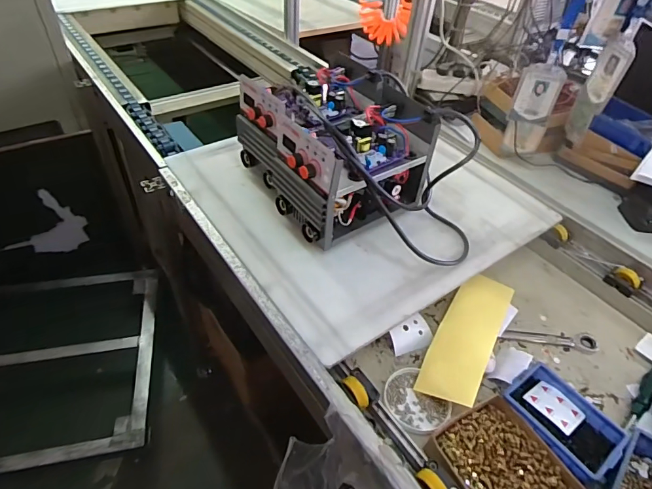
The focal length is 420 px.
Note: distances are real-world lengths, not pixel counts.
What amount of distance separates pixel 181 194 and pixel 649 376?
856 mm

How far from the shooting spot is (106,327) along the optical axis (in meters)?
1.60

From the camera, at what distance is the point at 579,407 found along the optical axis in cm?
61.9

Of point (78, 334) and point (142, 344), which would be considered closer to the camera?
point (142, 344)

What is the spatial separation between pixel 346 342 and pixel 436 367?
15.8 centimetres

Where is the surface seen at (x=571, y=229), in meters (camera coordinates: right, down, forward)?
(0.494, -0.031, 0.856)

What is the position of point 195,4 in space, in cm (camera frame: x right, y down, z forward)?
(-53.2, -98.1, 173.0)

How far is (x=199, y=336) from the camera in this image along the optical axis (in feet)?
4.18

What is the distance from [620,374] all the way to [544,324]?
13.2 centimetres

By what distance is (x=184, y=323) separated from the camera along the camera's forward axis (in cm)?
125.6

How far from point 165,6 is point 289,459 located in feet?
6.13

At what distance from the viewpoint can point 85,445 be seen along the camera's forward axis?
1.01 metres

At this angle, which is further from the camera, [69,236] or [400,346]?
[69,236]

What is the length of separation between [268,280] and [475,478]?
1.311 feet

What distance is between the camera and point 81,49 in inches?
49.86

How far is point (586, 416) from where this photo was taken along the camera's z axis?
0.61 metres

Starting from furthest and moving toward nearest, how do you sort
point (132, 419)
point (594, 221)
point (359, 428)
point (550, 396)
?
point (132, 419)
point (594, 221)
point (550, 396)
point (359, 428)

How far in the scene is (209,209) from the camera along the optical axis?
79.3 cm

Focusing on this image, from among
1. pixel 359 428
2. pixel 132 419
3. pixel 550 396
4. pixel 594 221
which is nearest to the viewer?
pixel 359 428

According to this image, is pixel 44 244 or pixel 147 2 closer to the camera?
pixel 44 244

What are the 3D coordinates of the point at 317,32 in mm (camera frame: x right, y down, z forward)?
(-30, -729, 1456)

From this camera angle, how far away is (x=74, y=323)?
1.51 meters

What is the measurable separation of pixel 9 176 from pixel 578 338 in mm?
1443
